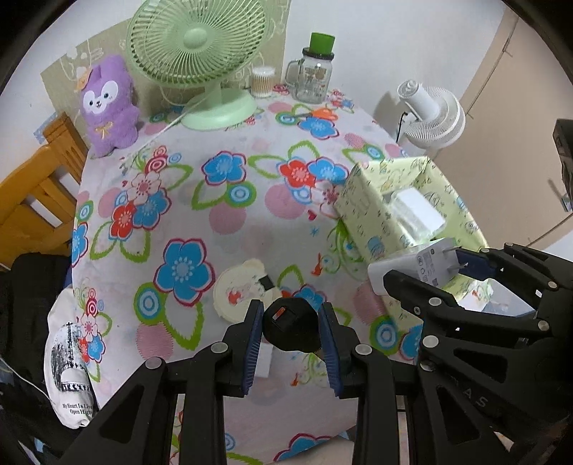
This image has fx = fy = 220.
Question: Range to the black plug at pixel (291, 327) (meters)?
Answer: 0.113 meters

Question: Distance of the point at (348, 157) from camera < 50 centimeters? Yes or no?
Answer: yes

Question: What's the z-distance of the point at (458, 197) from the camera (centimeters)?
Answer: 24.5 centimeters

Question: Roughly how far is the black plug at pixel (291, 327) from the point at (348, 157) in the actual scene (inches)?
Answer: 14.2 inches

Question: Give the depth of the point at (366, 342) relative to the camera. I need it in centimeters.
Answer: 25.1 centimeters

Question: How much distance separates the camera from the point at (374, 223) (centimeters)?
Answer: 23.8 centimeters

